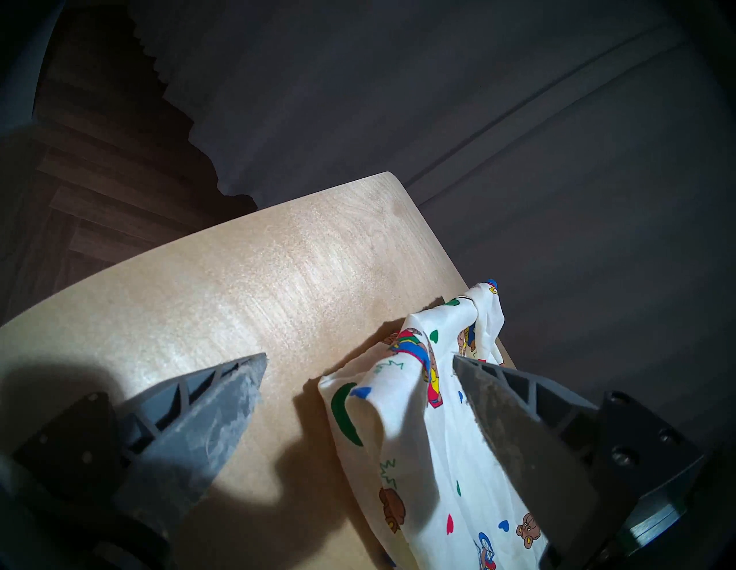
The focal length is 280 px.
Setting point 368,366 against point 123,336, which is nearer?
point 123,336

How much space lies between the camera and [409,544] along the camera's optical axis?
0.094 metres

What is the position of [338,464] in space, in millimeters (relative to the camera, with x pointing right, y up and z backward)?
(-11, -85, -124)

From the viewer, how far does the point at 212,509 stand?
0.081 meters

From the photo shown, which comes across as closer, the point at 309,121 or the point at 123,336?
the point at 123,336

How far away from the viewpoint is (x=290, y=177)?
945 mm

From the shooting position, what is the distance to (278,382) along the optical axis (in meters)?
0.121

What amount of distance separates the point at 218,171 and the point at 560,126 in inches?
45.85

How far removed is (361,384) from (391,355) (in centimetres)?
2.3

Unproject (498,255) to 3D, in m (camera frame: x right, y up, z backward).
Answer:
(0.400, 0.083, -0.801)

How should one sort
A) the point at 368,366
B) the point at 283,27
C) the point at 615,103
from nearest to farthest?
1. the point at 368,366
2. the point at 615,103
3. the point at 283,27

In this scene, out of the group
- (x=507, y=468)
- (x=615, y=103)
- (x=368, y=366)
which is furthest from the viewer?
(x=615, y=103)

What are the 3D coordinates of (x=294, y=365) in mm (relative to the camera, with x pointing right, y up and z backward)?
(-32, -39, -131)

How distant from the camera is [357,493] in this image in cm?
11.8

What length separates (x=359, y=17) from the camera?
631 millimetres

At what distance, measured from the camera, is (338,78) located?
28.85 inches

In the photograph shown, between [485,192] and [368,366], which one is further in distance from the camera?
[485,192]

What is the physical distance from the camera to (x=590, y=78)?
510 millimetres

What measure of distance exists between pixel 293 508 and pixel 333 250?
0.143 meters

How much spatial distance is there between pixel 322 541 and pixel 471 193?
81.5 cm

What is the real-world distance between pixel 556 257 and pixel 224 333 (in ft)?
2.844

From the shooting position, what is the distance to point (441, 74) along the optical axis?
64.1 cm

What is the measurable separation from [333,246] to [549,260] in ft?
2.564
